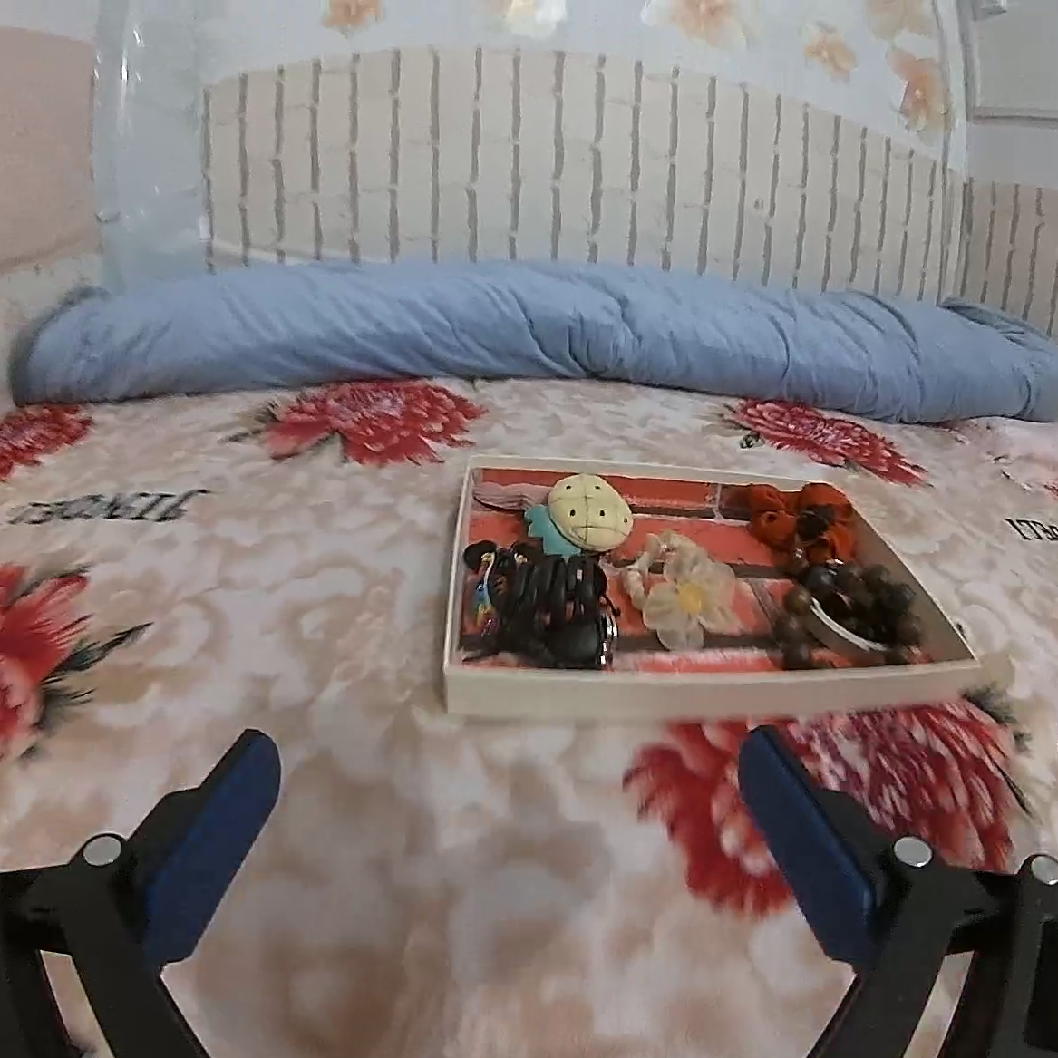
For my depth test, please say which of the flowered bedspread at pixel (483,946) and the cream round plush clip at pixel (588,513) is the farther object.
cream round plush clip
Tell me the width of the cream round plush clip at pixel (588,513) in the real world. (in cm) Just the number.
6.0
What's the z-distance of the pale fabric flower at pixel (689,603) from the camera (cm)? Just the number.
32.1
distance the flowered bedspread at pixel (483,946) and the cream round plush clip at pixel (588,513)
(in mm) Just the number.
272
